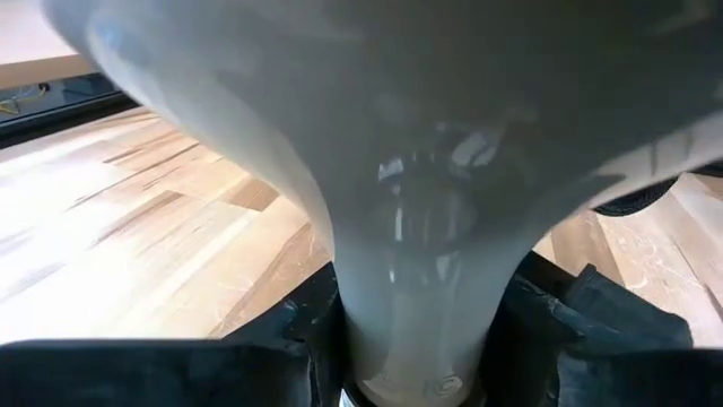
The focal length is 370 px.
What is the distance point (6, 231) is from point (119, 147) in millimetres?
129

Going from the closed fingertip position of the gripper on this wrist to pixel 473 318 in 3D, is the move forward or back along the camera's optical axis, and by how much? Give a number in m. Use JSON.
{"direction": "back", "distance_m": 0.038}

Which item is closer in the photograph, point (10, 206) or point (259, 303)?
point (259, 303)

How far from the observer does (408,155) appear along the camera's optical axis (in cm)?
5.5

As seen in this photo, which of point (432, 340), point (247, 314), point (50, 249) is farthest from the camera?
point (50, 249)

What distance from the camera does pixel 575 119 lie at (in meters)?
0.05

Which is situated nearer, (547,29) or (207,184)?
(547,29)

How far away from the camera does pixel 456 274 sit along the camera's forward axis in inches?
2.56

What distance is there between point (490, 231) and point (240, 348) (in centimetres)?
4.3

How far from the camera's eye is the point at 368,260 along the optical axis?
0.07m

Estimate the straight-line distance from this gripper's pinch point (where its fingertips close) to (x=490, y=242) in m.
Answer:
0.05

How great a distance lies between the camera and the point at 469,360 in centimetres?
7.8

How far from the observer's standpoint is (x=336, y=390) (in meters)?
0.08

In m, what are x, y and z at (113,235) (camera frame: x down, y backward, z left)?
(0.018, -0.231, 0.160)

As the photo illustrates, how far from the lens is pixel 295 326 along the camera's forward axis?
6.4 centimetres

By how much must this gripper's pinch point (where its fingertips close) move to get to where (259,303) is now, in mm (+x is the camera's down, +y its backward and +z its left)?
(32, -85, 66)

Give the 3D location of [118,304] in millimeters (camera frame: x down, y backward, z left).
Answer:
(50, -186, 127)

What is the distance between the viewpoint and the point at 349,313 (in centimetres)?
7.7

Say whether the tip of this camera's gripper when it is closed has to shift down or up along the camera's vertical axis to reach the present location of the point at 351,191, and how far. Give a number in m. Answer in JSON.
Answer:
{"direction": "up", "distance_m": 0.022}

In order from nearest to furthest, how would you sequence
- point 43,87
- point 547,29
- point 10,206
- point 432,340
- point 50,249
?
point 547,29 → point 432,340 → point 50,249 → point 10,206 → point 43,87

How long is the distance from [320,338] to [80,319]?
0.575 ft

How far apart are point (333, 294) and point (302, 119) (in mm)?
39

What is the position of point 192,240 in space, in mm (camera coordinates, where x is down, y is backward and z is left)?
(21, -232, 110)

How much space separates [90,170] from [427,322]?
0.33m

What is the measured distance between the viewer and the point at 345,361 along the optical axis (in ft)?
0.28

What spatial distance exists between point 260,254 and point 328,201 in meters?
0.18

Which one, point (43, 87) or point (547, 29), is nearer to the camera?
point (547, 29)
